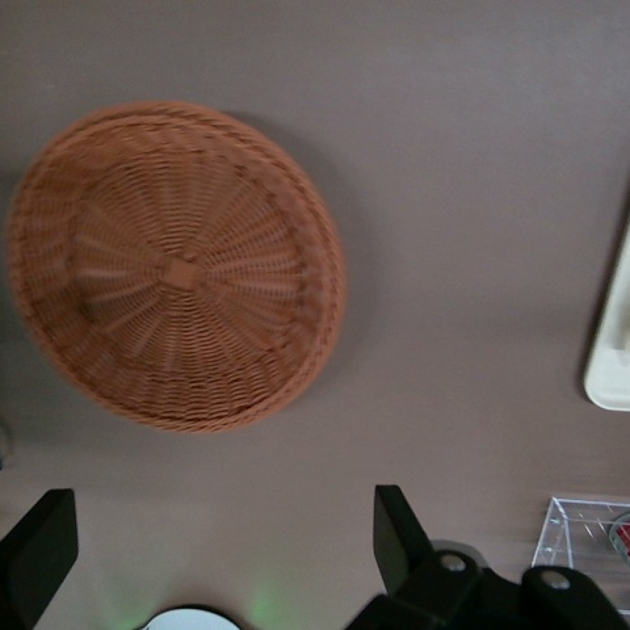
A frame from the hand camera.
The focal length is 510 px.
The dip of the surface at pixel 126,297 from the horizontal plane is 2 deg.
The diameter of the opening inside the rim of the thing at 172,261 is 0.273 m.
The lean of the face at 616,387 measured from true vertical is 88 deg.
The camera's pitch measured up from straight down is 22 deg.
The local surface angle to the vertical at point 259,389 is 32 deg.
